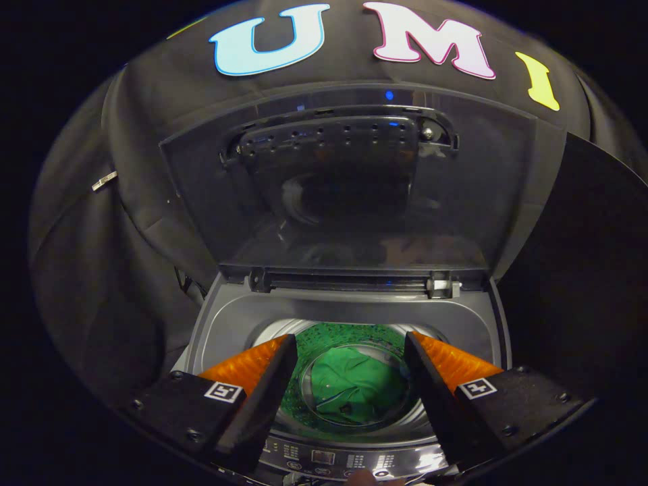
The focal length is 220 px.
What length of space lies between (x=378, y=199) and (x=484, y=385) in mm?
173

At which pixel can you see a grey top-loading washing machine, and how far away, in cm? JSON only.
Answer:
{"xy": [345, 317], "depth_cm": 26.0}

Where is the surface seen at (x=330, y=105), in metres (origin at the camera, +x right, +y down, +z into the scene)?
(0.001, -0.119, 0.137)

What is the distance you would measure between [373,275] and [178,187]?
262 mm

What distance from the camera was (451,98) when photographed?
0.111 meters

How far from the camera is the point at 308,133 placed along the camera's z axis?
15.2 centimetres

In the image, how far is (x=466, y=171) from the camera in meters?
0.149

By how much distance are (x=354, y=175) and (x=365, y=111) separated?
0.203 feet

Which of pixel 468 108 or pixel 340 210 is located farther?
pixel 340 210

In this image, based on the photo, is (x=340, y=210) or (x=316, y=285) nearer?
(x=340, y=210)

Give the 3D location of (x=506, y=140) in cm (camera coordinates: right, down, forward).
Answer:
(14.7, -10.3, 11.6)

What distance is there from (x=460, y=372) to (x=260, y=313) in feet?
0.855

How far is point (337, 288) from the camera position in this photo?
0.827ft

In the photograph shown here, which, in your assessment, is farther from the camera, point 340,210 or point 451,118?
point 340,210

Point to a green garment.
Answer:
(356, 391)

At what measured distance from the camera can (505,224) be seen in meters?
0.171

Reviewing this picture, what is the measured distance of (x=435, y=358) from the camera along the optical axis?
9.6 centimetres

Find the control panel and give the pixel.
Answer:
[332, 460]

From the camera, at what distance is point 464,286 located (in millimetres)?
219

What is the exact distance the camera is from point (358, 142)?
0.149 m
